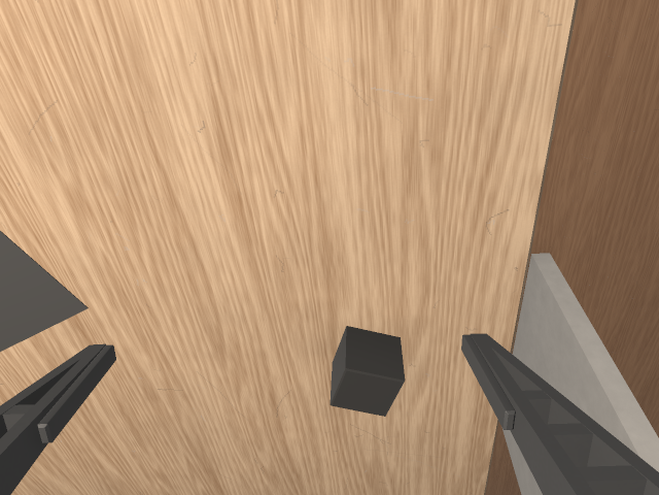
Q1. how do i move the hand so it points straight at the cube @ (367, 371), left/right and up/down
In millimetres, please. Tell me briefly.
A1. 32 millimeters to the right and 78 millimeters down should do it.

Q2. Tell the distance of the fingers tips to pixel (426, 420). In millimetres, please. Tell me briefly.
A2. I'd put it at 233 millimeters.

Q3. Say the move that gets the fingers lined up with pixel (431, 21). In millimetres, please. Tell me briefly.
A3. Roughly 51 millimeters to the right and 90 millimeters up.

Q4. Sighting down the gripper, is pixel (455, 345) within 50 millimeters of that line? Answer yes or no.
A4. No

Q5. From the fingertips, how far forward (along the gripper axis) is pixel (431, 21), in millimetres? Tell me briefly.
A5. About 87 millimeters, forward only.

